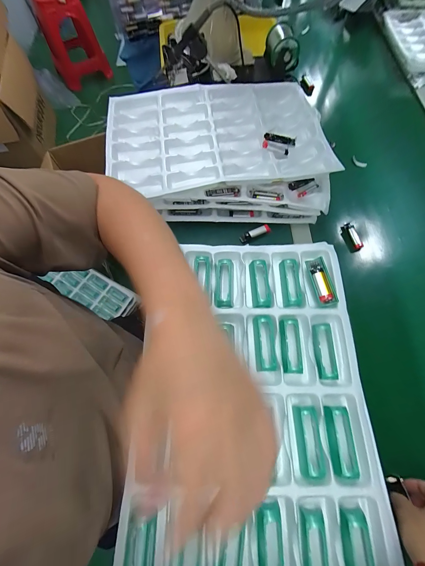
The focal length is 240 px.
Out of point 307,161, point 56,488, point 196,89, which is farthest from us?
point 196,89

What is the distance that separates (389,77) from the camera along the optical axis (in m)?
0.866

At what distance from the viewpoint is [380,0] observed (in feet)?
2.790

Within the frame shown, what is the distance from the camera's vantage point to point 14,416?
180 millimetres

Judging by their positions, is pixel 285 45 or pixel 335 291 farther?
pixel 285 45

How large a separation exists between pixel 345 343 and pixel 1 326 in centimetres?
40.6

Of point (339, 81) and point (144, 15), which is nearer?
point (144, 15)

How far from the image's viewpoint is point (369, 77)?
100.4 cm

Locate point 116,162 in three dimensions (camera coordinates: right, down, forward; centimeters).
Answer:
(-20.3, -25.3, 50.0)

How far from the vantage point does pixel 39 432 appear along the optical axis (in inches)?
7.66

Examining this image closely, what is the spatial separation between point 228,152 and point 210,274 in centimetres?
29.2

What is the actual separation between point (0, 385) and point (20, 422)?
0.033 metres

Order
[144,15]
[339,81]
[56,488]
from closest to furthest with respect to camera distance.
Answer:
[56,488] → [144,15] → [339,81]

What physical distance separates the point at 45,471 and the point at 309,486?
28.6cm

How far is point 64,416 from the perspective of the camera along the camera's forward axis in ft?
0.714

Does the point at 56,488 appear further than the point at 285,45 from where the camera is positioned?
No

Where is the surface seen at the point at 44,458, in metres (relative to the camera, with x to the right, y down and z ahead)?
(-0.136, 0.142, 0.193)

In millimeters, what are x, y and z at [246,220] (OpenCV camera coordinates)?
(75, -141, 534)

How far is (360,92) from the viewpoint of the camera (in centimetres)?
101.7

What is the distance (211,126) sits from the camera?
528mm

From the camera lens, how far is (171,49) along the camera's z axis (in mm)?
541

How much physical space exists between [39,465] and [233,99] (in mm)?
726

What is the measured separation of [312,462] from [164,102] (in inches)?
29.54
